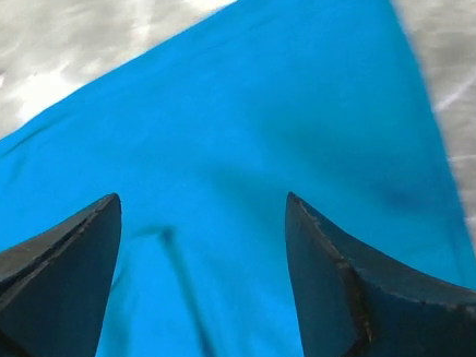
Tell me how far the end effector's fingertips are from the cloth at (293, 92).
79 millimetres

